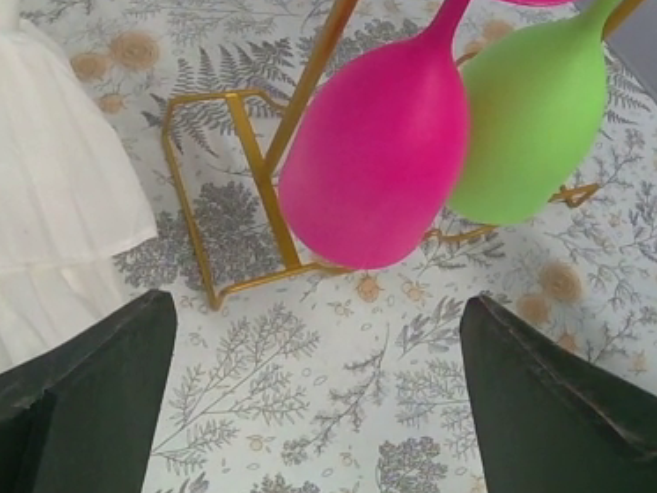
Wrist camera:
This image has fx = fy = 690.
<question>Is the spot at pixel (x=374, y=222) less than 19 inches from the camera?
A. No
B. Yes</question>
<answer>B</answer>
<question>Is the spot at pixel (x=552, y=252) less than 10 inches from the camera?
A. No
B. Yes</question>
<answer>A</answer>
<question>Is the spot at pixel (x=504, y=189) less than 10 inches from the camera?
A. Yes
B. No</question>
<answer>B</answer>
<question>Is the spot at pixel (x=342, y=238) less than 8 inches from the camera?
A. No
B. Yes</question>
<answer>A</answer>
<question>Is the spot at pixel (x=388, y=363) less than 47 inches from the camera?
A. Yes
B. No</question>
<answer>A</answer>
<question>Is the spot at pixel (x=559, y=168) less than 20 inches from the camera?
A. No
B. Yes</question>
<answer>B</answer>
